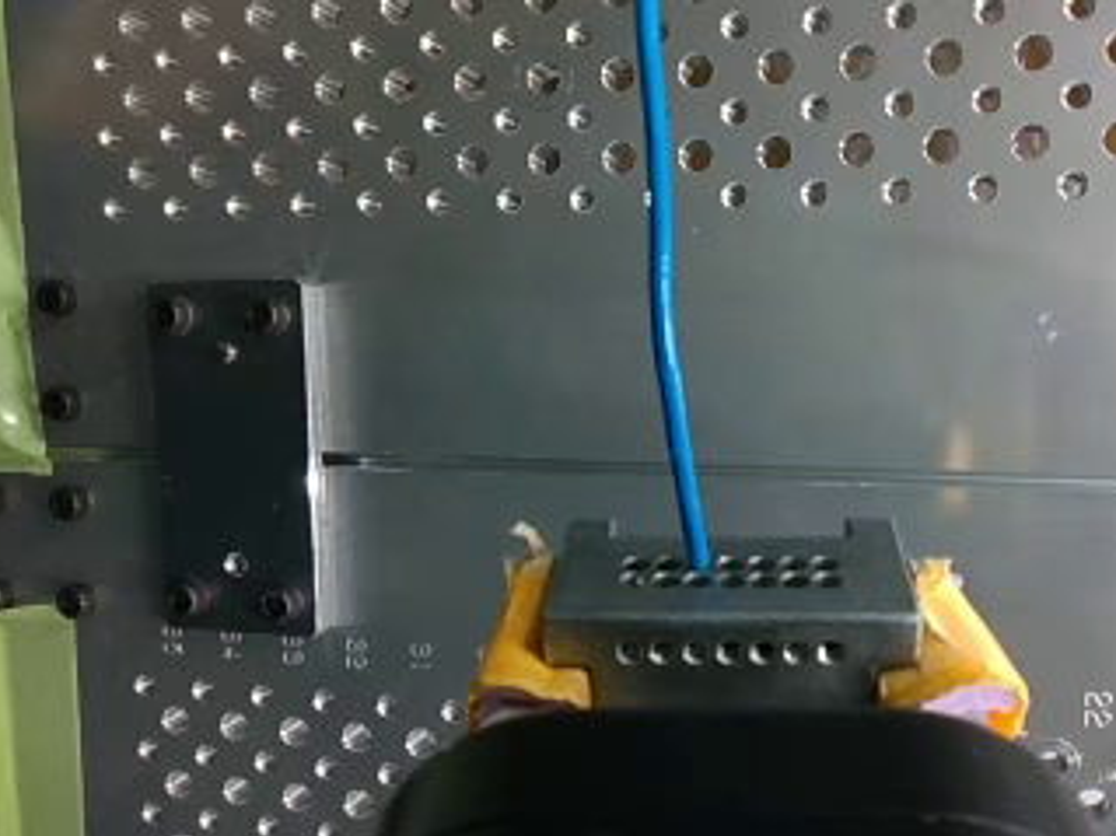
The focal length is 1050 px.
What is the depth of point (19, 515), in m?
0.320
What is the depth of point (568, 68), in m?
0.268
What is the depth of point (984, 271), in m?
0.252
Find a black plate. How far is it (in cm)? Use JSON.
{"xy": [236, 456], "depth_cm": 29.7}
